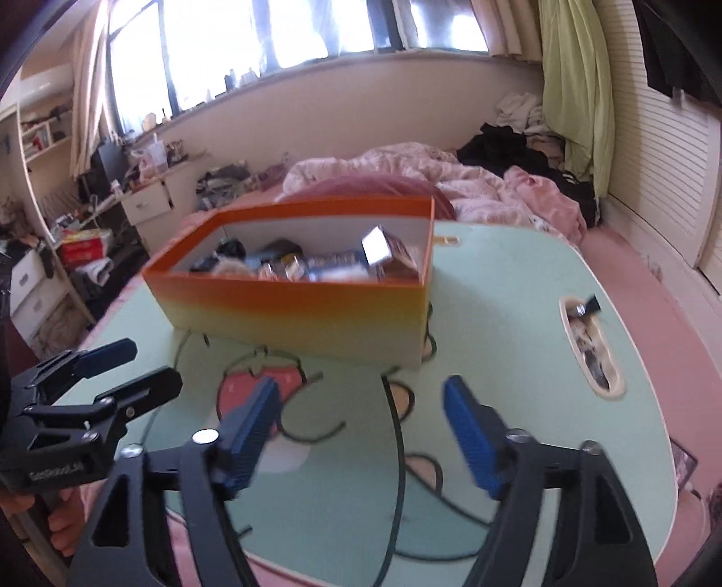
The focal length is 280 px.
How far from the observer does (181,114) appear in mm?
1167

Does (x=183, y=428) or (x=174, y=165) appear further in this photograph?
(x=174, y=165)

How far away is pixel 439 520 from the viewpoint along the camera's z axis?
0.109m

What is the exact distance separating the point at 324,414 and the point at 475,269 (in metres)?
0.200

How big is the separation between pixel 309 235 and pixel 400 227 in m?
0.098

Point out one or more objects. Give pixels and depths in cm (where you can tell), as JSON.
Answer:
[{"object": "pale green table", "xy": [519, 316], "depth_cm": 20.9}, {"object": "pink bed", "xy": [668, 343]}, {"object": "rumpled pink blanket", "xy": [474, 190], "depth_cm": 56.8}, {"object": "orange-and-yellow box", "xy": [293, 312], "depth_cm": 17.9}, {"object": "cartoon strawberry drawing", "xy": [234, 390], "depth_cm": 18.9}]

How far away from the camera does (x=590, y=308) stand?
18.6cm

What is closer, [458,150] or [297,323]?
[297,323]

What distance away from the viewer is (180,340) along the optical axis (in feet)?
0.772

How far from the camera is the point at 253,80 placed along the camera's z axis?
3.415 ft

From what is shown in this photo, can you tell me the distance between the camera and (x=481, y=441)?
0.236ft

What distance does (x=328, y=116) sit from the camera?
1.166 metres

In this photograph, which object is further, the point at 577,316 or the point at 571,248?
the point at 571,248

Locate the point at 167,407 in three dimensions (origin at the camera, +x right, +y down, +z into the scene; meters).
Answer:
(-0.158, 0.082, 0.179)

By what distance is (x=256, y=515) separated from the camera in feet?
0.388

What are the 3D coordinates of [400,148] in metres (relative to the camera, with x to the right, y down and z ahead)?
(0.144, -0.546, 0.835)

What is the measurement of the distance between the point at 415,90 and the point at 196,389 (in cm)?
144.4

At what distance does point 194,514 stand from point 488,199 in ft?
2.042
